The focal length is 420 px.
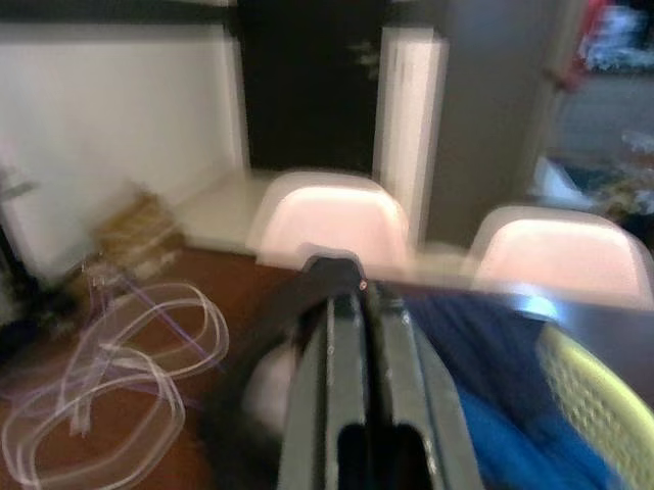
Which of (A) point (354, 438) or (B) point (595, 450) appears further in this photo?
(B) point (595, 450)

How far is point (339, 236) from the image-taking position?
840 mm

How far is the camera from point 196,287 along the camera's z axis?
26.96 inches

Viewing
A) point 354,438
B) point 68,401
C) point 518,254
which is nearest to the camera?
point 354,438

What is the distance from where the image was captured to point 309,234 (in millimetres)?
843

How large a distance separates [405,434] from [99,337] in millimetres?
610

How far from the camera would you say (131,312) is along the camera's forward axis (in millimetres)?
616

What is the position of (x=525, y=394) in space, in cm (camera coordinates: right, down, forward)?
(16.7, 12.9, 35.4)

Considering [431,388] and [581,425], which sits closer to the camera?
[431,388]

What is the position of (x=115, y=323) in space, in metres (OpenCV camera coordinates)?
(-0.307, 0.115, 0.596)

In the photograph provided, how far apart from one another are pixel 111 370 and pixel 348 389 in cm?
53.7

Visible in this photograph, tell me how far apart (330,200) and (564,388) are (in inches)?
22.63

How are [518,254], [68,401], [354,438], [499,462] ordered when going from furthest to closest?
[518,254] → [68,401] → [499,462] → [354,438]

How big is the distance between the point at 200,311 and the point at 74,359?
0.170 meters

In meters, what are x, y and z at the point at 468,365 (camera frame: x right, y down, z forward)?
(0.125, 0.111, 0.377)

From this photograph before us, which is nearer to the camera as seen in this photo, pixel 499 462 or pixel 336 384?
pixel 336 384

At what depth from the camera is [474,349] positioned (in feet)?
1.251

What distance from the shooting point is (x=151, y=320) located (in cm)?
60.0

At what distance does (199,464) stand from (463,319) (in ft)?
0.942

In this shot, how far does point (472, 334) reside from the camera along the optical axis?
1.288 feet

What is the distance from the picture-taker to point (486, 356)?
14.66 inches

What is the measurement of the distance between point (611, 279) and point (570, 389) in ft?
1.593

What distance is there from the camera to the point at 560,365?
40.4 cm
